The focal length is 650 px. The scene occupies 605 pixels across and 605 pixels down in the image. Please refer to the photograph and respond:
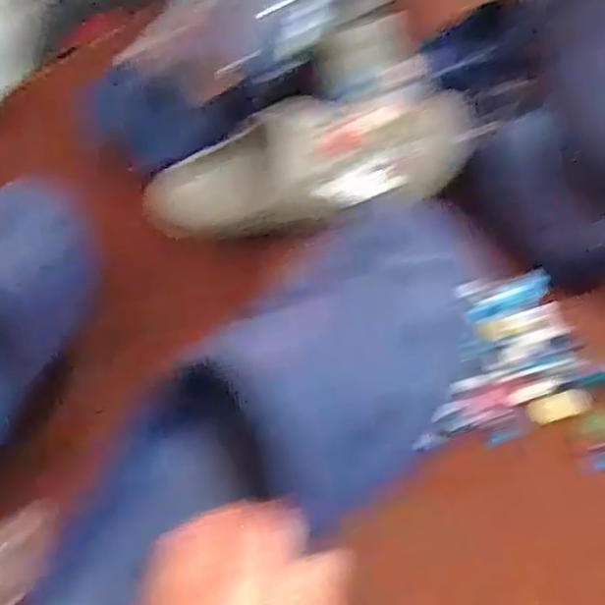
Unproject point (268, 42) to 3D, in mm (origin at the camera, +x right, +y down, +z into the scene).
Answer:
(-35, -271, 675)

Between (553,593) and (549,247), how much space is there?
0.311 meters

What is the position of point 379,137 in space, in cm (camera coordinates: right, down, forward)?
(7.2, -15.3, 60.2)

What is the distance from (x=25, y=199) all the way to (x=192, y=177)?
15.4cm

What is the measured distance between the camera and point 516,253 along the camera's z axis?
24.54 inches

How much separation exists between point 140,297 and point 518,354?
1.080 ft

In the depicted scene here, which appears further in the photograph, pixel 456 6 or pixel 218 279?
pixel 456 6

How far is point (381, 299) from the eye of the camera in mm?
331

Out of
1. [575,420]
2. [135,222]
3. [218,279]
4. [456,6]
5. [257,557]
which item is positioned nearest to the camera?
[257,557]

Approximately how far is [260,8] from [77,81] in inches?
11.55

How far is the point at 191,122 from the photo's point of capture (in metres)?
0.680

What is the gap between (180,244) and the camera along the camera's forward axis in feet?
2.019

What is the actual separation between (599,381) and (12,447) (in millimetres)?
454

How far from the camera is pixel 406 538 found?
0.418 meters

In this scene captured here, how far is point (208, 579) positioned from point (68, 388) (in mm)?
298

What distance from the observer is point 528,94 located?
0.608 m

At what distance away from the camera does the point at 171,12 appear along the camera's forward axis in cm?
70.8

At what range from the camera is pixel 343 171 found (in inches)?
23.58

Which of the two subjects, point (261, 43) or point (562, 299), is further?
point (261, 43)

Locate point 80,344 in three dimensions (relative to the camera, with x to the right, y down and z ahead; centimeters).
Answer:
(-19.0, 3.6, 55.4)

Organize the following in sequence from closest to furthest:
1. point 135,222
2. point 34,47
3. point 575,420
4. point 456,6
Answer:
point 575,420 → point 135,222 → point 456,6 → point 34,47

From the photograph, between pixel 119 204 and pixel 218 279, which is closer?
pixel 218 279

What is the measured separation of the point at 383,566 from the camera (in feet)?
1.354
